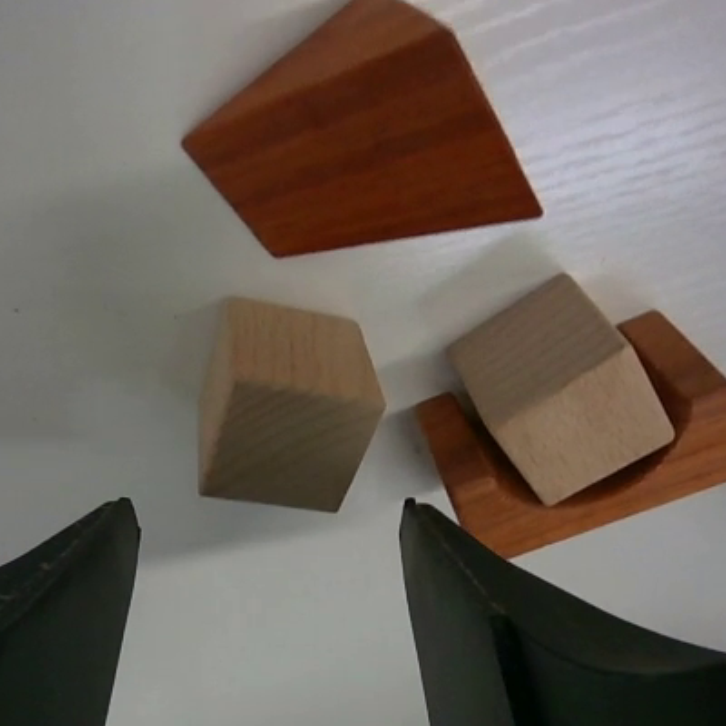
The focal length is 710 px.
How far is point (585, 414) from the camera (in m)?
0.138
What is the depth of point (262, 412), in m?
0.130
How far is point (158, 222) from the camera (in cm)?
13.4
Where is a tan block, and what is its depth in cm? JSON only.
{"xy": [563, 392], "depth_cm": 13.4}
